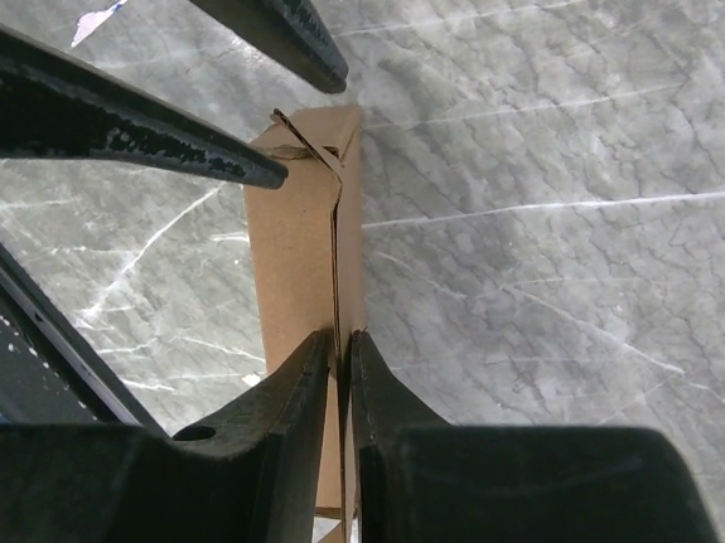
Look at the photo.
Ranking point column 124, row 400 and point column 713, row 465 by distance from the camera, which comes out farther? point column 124, row 400
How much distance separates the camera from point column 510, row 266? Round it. 22 cm
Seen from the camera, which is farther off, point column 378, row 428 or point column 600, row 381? point column 600, row 381
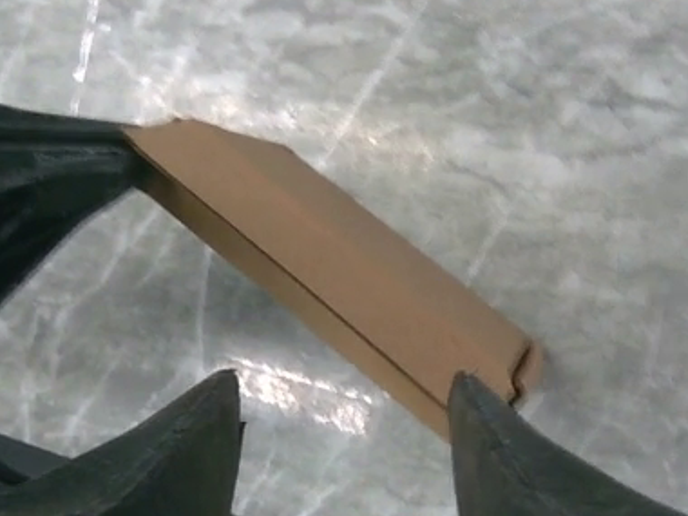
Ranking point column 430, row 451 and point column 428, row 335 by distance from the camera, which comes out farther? point column 430, row 451
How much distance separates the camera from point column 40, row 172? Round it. 18 cm
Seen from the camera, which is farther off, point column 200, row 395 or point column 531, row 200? point column 531, row 200
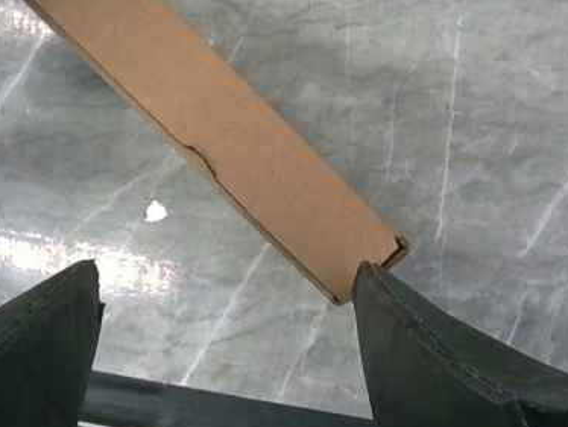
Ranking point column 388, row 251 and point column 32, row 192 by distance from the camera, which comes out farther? point column 32, row 192
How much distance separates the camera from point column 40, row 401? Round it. 11 cm
